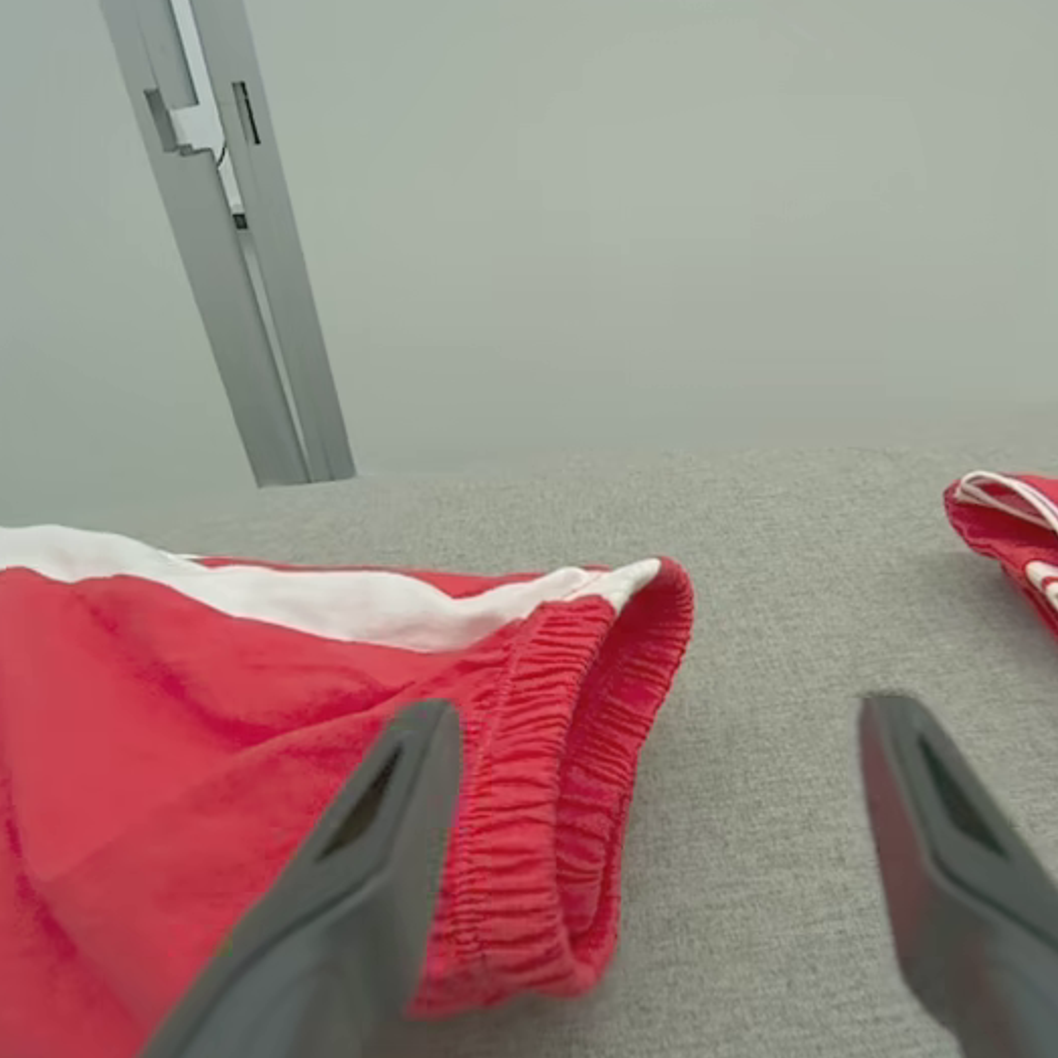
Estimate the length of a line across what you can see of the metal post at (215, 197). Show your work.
Actual size ≈ 7.9 cm
Edges: (166, 211), (283, 179)
Size in pixels = √((283 - 166)² + (211 - 179)²) = 121 px
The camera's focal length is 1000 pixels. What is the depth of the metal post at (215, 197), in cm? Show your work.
Distance from the camera = focal length · actual size / size in pixels = 1000 · 7.9 / 121 = 65.3 cm
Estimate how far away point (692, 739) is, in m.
0.269
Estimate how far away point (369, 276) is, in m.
0.672
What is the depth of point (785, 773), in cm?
25.6
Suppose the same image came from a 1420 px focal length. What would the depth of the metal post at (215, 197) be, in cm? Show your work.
Distance from the camera = focal length · actual size / size in pixels = 1420 · 7.9 / 121 = 92.7 cm
